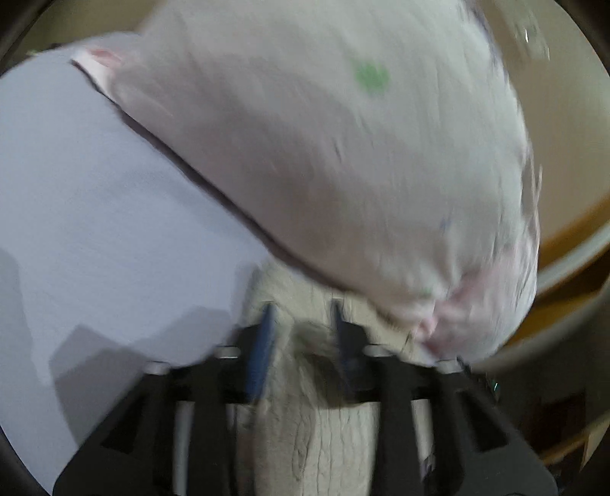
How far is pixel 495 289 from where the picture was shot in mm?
342

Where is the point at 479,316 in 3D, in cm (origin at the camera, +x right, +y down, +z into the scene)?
(36.5, 13.1, 36.2)

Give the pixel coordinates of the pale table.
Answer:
(95, 191)

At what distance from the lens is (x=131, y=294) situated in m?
0.097

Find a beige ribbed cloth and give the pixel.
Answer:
[305,401]

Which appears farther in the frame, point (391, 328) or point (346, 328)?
point (391, 328)

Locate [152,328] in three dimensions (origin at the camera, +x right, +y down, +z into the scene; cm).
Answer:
(-7.5, 3.9, 9.8)

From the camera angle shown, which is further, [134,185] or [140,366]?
[134,185]

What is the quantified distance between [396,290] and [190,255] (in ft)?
0.653

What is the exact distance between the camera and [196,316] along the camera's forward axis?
12.2cm

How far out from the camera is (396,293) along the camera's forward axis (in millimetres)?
237

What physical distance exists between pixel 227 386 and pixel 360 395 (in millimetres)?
46

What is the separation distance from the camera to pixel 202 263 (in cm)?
14.1

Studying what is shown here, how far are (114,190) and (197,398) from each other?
0.126 m

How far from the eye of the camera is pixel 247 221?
0.623 feet

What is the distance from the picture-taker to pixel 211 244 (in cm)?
15.2

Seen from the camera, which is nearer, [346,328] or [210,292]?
[346,328]

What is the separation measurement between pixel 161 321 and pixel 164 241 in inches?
1.91

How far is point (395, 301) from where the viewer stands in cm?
24.9

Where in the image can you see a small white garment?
(324, 160)
